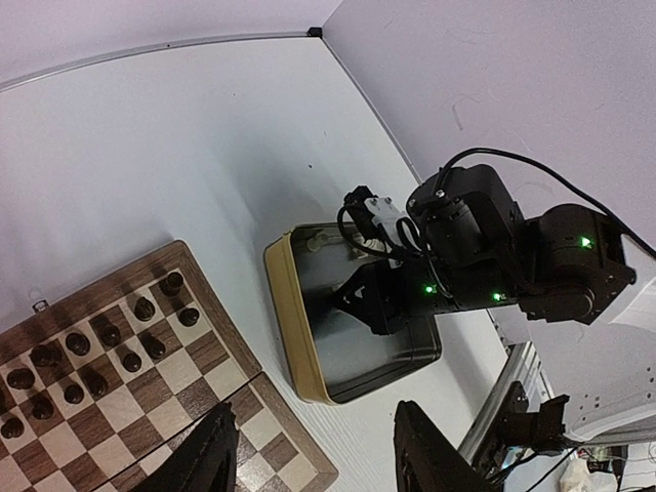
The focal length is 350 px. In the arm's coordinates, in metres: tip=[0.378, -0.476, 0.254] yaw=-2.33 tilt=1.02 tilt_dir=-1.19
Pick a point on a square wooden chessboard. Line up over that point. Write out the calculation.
Square wooden chessboard: at (106, 441)
Going straight down, the gripper lands at: (172, 394)
Error right in the picture ≈ -0.054 m
Error up in the picture ≈ -0.047 m
Picture right, in the arm's axes = (cos(yaw), sin(yaw)) = (cos(-2.33), sin(-2.33)) = (-0.688, -0.725)
Picture up, in the arm's axes = (-sin(yaw), cos(yaw)) = (0.725, -0.688)
Move = error right × picture right + error up × picture up = -0.054 × (-0.688, -0.725) + (-0.047) × (0.725, -0.688) = (0.003, 0.071) m
Target = tip + move = (0.378, -0.476) + (0.003, 0.071) = (0.381, -0.405) m
Distance to move = √(0.003² + 0.071²) = 0.071 m
Lined up before the move (within 0.02 m)? 0.071 ≥ 0.02, so no
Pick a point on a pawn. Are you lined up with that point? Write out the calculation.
Pawn: at (190, 315)
Going straight down, the gripper lands at: (172, 394)
Error right in the picture ≈ 0.006 m
Error up in the picture ≈ 0.069 m
Picture right, in the arm's axes = (cos(yaw), sin(yaw)) = (cos(-2.33), sin(-2.33)) = (-0.688, -0.725)
Picture up, in the arm's axes = (-sin(yaw), cos(yaw)) = (0.725, -0.688)
Move = error right × picture right + error up × picture up = 0.006 × (-0.688, -0.725) + 0.069 × (0.725, -0.688) = (0.046, -0.052) m
Target = tip + move = (0.378, -0.476) + (0.046, -0.052) = (0.424, -0.528) m
Distance to move = √(0.046² + (-0.052)²) = 0.069 m
Lined up (within 0.02 m)? 0.069 ≥ 0.02, so no
